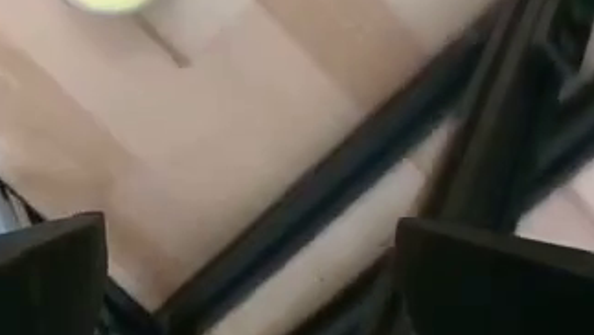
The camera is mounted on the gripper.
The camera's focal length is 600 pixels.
* **camera depth of the point at [173, 253]:** 28 cm.
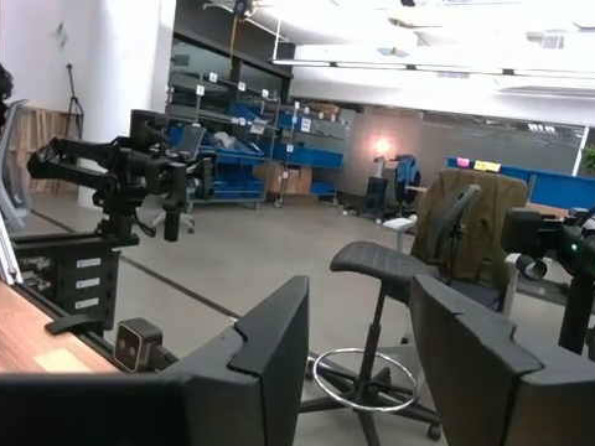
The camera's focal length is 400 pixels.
* **camera depth of the point at [484, 268]:** 158 cm.
